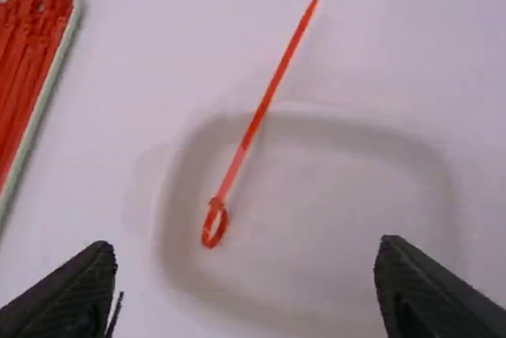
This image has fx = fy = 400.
### After a 11 inches push forward along its pointing axis, is the end effector still shy of the white bowl at (404, 162)? Format: JSON
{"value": false}

### Does the white bowl at (404, 162) lie left or right of the jaws? Format: JSON
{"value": "right"}

